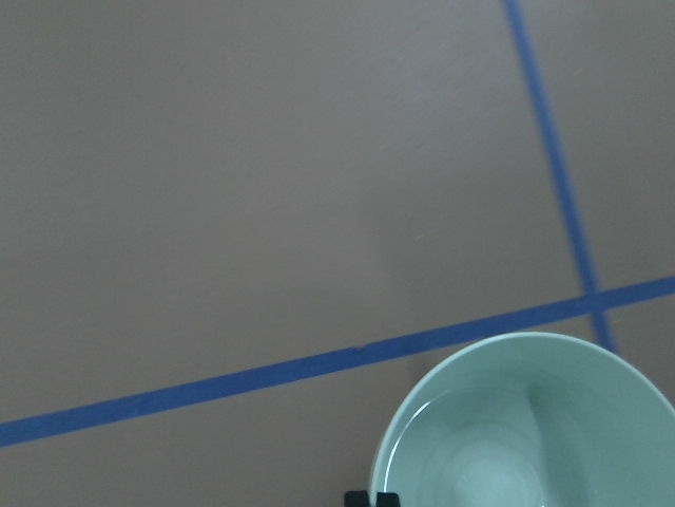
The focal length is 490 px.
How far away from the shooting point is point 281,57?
29.6cm

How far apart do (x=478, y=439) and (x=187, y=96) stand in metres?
0.237

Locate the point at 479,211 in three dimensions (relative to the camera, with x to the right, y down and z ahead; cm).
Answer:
(8.7, -2.7, 29.9)

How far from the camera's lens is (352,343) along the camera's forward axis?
0.269 meters

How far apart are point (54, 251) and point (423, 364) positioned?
0.204m

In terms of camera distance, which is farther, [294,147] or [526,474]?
[294,147]

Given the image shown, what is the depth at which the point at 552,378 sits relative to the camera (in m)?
0.210

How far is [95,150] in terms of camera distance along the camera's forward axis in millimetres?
264

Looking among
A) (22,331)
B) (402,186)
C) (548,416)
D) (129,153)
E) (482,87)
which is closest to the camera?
(548,416)

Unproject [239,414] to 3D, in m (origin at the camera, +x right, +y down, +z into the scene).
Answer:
(-0.050, 0.081, 0.251)

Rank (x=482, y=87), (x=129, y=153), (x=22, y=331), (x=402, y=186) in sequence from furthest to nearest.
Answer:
(x=482, y=87) → (x=402, y=186) → (x=129, y=153) → (x=22, y=331)

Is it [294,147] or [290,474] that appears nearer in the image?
[290,474]

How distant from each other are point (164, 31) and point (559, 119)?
25.1cm

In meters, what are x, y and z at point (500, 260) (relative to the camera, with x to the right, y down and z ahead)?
(0.098, 0.003, 0.295)

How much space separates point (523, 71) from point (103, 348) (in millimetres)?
302

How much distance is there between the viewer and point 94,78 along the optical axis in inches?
10.72

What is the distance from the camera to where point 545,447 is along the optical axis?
0.222m

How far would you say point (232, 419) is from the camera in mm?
250

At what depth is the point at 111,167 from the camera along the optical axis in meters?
0.264

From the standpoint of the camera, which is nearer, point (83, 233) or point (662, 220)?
point (83, 233)

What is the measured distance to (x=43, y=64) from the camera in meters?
0.268

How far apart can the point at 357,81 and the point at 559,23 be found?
0.495ft

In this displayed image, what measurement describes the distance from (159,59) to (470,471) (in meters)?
0.272
